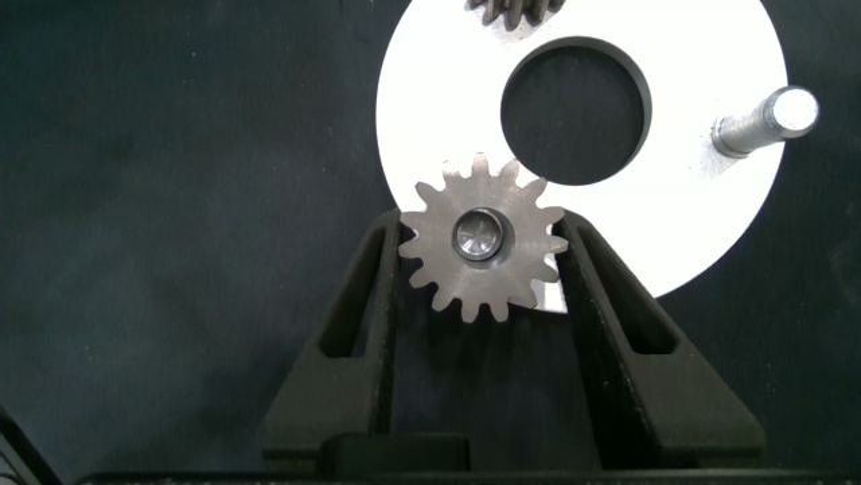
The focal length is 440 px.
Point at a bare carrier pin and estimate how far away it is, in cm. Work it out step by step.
Pixel: (768, 120)
Opposite edges: (756, 106), (774, 143)
Size in pixels = √((774 - 756)² + (143 - 106)²) = 41 px
True size ≈ 1.2 cm
Depth = focal length · true size / size in pixels = 440 · 1.2 / 41 = 12.9 cm
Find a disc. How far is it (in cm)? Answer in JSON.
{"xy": [431, 81], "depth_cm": 15.2}
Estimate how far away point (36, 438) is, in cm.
17.3
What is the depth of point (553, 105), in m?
0.153
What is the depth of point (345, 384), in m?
0.071
